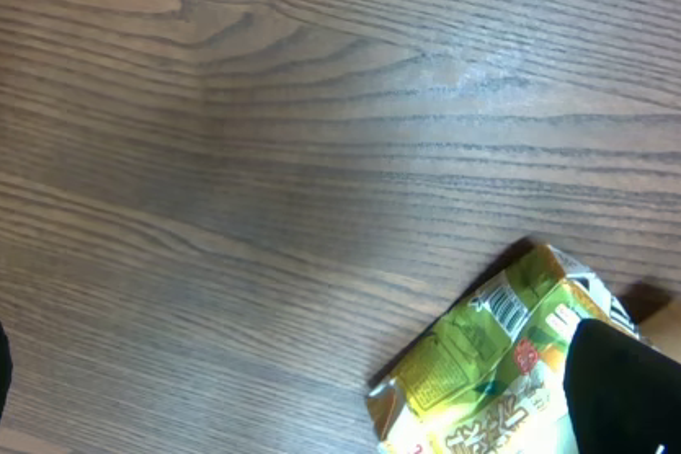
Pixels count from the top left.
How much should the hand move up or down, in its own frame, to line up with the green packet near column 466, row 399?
down by 14.5 centimetres
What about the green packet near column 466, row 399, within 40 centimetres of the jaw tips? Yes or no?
yes
